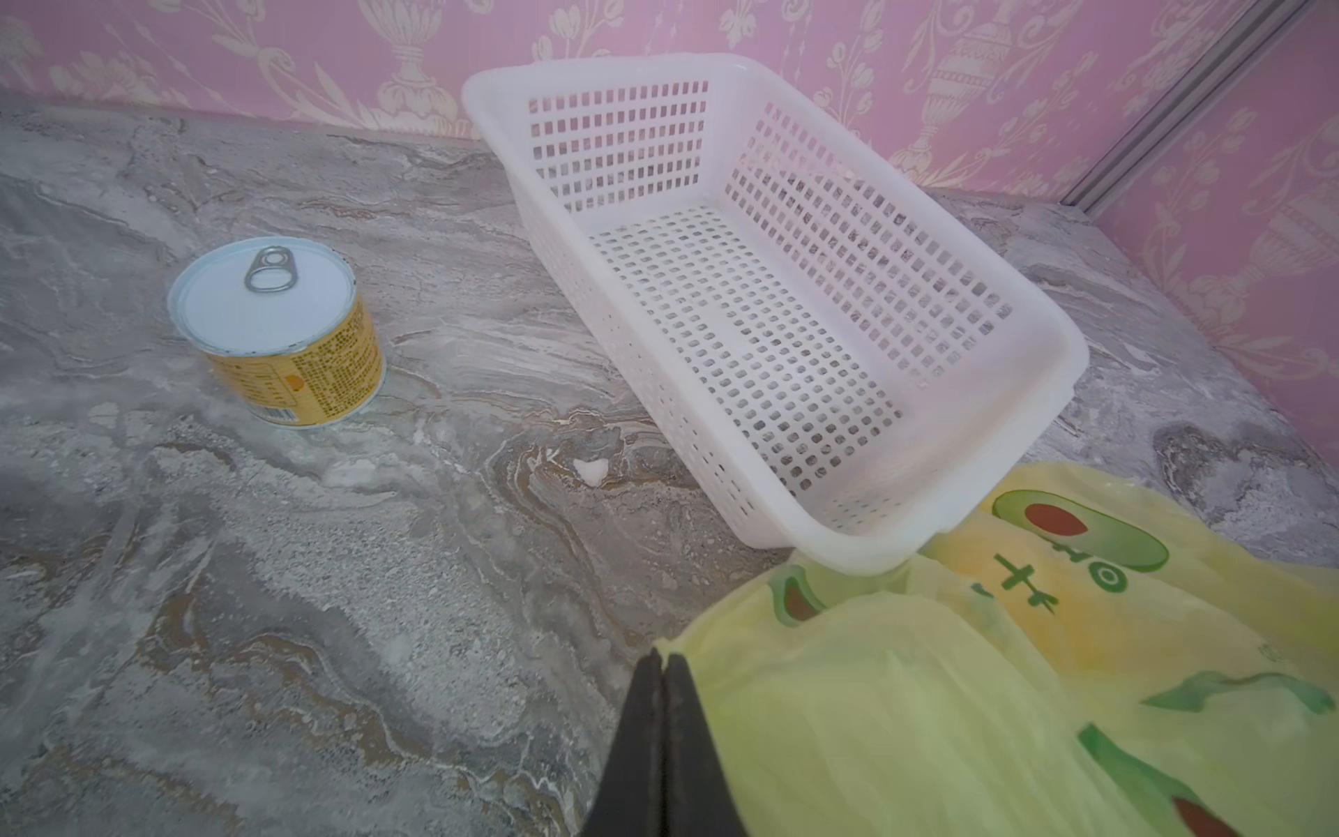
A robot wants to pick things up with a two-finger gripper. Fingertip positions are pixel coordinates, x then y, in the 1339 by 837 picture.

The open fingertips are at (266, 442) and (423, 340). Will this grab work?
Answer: No

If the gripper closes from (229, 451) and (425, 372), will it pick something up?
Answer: No

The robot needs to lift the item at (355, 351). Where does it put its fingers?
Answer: [[192, 375], [379, 306]]

